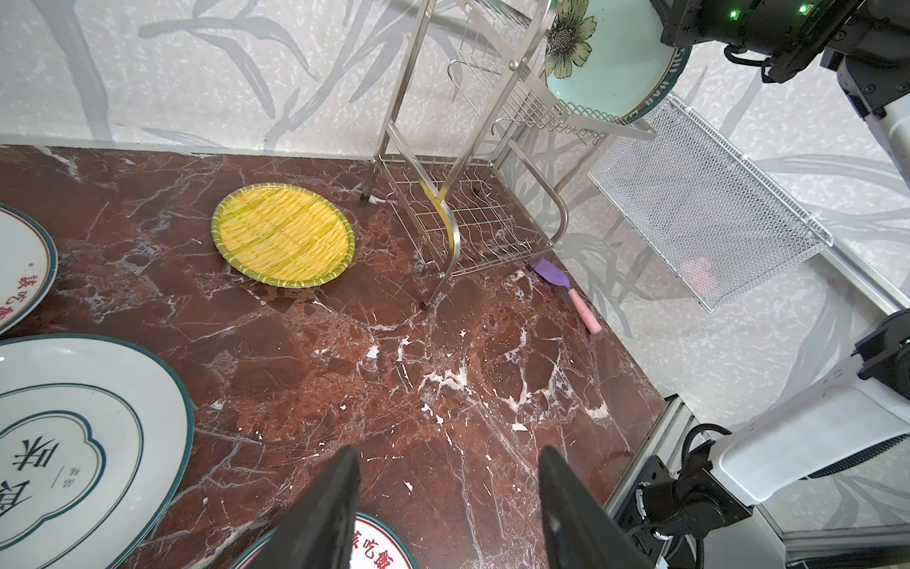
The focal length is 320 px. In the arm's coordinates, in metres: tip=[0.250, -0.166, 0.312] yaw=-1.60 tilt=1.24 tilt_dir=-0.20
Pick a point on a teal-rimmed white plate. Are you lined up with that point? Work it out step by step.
Teal-rimmed white plate: at (380, 550)
Where the gripper would land if lowered vertically: (300, 554)
Gap right in the image ≈ 0.071 m
Gap up in the image ≈ 0.004 m
Image right, in the arm's axes = (cos(yaw), sin(yaw)) = (cos(-1.60), sin(-1.60)) = (-0.029, -1.000)
Image up, in the arm's axes = (-sin(yaw), cos(yaw)) = (1.000, -0.029)
Move = gap right * image right + gap up * image up = 0.071 * (-0.029, -1.000) + 0.004 * (1.000, -0.029) = (0.002, -0.071) m
Goal = tip + move = (0.250, -0.166) + (0.002, -0.071) = (0.252, -0.237) m
Length of the move = sqrt(0.002^2 + (-0.071)^2) = 0.071 m
Lined up (within 0.02 m)? 0.071 >= 0.02, so no
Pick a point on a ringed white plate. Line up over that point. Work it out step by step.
Ringed white plate: at (96, 409)
Where the gripper would land if lowered vertically: (300, 554)
Gap right in the image ≈ -0.196 m
Gap up in the image ≈ 0.087 m
Image right, in the arm's axes = (cos(yaw), sin(yaw)) = (cos(-1.60), sin(-1.60)) = (-0.029, -1.000)
Image up, in the arm's axes = (-sin(yaw), cos(yaw)) = (1.000, -0.029)
Move = gap right * image right + gap up * image up = -0.196 * (-0.029, -1.000) + 0.087 * (1.000, -0.029) = (0.093, 0.193) m
Goal = tip + move = (0.250, -0.166) + (0.093, 0.193) = (0.343, 0.027) m
Length of the move = sqrt(0.093^2 + 0.193^2) = 0.214 m
Lined up to begin with (within 0.02 m)? 0.214 >= 0.02, so no
